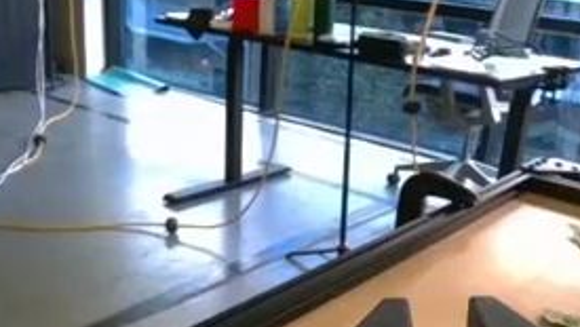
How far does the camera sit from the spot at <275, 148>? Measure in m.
Depth: 3.25m.
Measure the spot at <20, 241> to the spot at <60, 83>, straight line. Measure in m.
It's about 2.31m.
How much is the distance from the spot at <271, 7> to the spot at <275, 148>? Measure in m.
About 1.01m, straight-line.
